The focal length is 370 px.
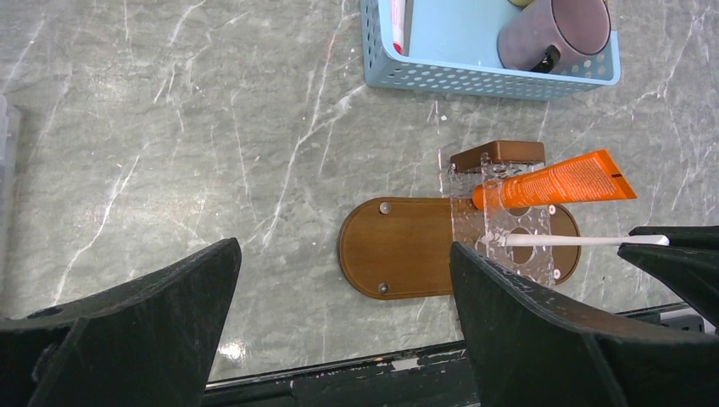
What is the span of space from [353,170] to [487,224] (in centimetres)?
14.3

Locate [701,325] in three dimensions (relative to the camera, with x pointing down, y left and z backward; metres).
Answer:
(0.178, -0.511, -0.540)

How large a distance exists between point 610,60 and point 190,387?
50.5 centimetres

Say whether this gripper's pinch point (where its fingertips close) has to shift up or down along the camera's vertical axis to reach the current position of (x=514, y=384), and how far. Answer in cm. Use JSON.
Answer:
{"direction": "down", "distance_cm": 2.6}

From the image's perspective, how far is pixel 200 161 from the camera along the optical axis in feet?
1.09

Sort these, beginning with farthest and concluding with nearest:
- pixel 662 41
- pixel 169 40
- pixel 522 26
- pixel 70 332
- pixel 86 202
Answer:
pixel 662 41 > pixel 522 26 > pixel 169 40 > pixel 86 202 > pixel 70 332

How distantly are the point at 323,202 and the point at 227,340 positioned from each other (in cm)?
15.6

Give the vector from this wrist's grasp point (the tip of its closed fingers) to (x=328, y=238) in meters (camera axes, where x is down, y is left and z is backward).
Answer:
(0.016, 0.024, -0.219)

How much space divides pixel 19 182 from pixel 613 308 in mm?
672

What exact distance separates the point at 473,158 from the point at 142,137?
12.08 inches

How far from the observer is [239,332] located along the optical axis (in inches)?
13.17

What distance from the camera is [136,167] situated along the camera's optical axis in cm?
31.5

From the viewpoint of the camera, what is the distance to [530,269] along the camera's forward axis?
0.35 metres

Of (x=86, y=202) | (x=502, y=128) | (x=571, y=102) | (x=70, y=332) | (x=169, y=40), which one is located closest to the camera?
(x=70, y=332)

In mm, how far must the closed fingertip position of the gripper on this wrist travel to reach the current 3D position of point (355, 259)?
201

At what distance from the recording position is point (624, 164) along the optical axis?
52.5cm

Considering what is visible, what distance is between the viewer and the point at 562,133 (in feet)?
1.60

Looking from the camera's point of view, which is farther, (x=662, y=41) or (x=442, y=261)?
(x=662, y=41)

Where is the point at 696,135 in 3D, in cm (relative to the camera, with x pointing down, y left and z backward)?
(-11.5, -54.9, -58.8)

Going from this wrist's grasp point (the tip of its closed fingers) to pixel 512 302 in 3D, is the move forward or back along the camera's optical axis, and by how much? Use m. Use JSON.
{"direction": "back", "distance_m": 0.060}

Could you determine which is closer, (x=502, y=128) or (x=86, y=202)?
(x=86, y=202)

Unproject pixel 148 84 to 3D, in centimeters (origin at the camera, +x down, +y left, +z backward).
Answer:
(-10.8, 18.7, -32.4)

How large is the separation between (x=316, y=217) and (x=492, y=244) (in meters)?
0.17

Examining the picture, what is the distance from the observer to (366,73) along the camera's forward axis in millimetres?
384

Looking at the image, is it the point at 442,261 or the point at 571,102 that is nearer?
the point at 442,261

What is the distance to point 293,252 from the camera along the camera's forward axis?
35.6 cm

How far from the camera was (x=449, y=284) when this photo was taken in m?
0.38
